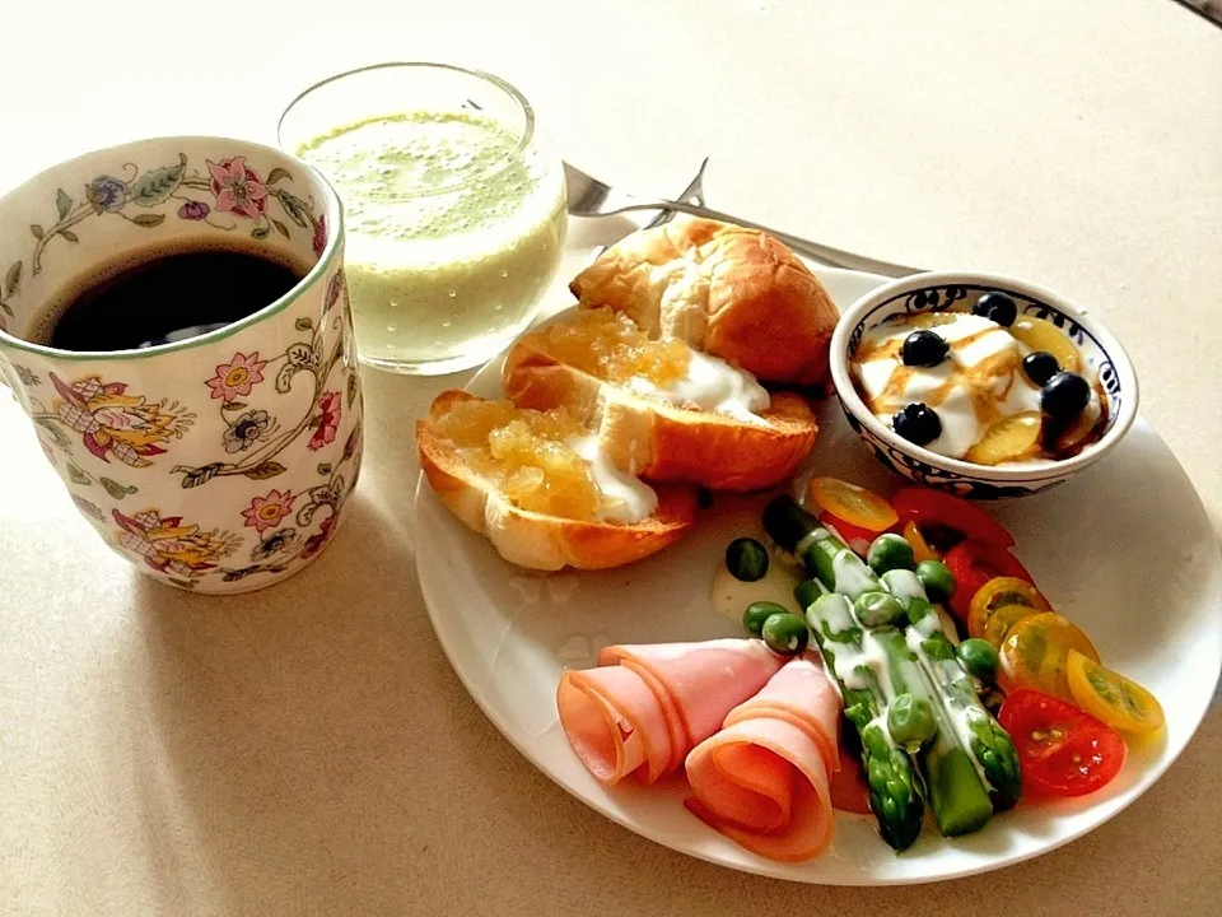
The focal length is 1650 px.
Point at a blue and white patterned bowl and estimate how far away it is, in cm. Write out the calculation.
Location: (966, 297)
Edge pixels: (831, 355), (1134, 406)
Apparent span = √((1134 − 831)² + (406 − 355)²) = 307 px
True span ≈ 9.6 cm
Distance = focal length × true span ÷ apparent span = 1650 × 9.6 ÷ 307 = 51.6 cm
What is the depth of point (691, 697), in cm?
43.9
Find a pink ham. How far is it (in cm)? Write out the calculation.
Location: (656, 703)
Edge pixels: (567, 736), (775, 655)
Apparent span = √((775 − 567)² + (736 − 655)²) = 223 px
True span ≈ 6.0 cm
Distance = focal length × true span ÷ apparent span = 1650 × 6.0 ÷ 223 = 44.4 cm
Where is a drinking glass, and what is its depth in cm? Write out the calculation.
Location: (434, 208)
Edge pixels: (388, 65), (485, 361)
Apparent span = √((485 − 388)² + (361 − 65)²) = 311 px
True span ≈ 10.0 cm
Distance = focal length × true span ÷ apparent span = 1650 × 10.0 ÷ 311 = 53.1 cm
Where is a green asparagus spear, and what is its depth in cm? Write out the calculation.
Location: (934, 675)
Edge pixels: (787, 497), (1001, 800)
Apparent span = √((1001 − 787)² + (800 − 497)²) = 371 px
True span ≈ 9.9 cm
Distance = focal length × true span ÷ apparent span = 1650 × 9.9 ÷ 371 = 44.0 cm
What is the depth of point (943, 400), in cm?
51.0
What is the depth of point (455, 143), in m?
0.547
